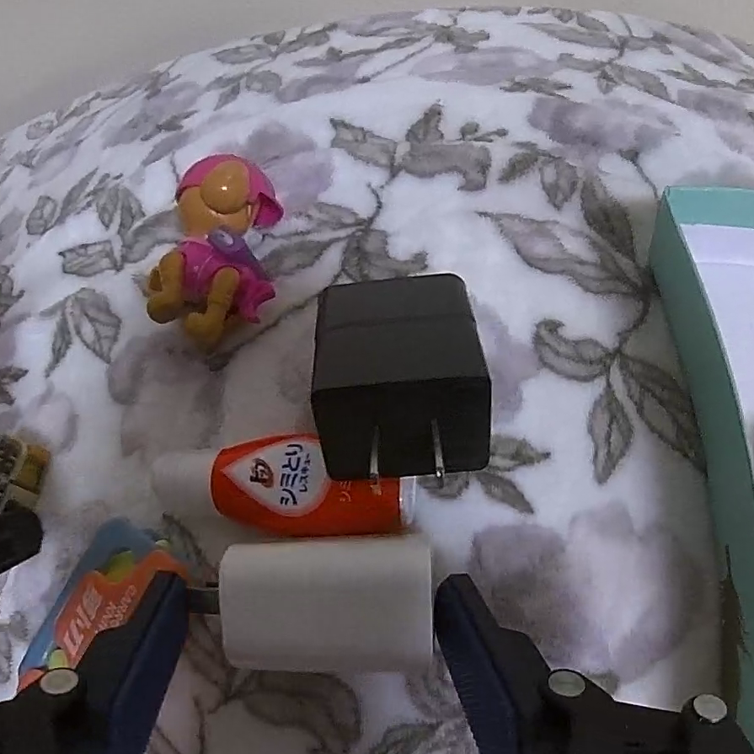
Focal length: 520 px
Question: Told to pick the object farther right in the photo, which should the robot choose: the orange bottle near <271, 483> or the black charger?
Answer: the black charger

Question: If a sideways scanning beam hits the orange bottle near <271, 483> after the black charger, is it travelling toward the right or left?
Answer: left

